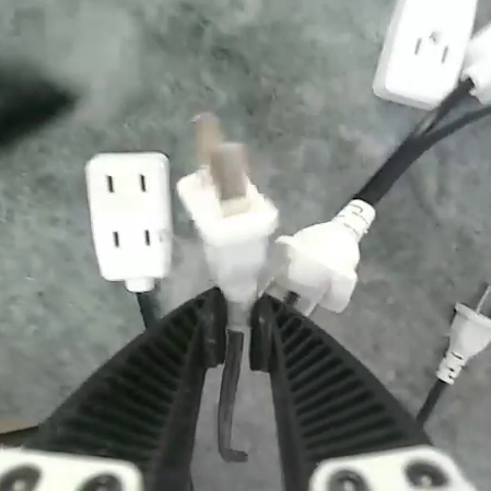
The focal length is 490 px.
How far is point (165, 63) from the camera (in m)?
0.203
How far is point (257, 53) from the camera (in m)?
0.208
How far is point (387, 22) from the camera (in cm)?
21.6
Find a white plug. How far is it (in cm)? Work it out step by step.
Pixel: (430, 31)
Edge pixels: (389, 23), (466, 45)
Apparent size = √((466 - 389)² + (45 - 23)²) = 80 px
True size ≈ 3.3 cm
Distance from the camera = focal length · true size / apparent size = 490 · 3.3 / 80 = 20.2 cm
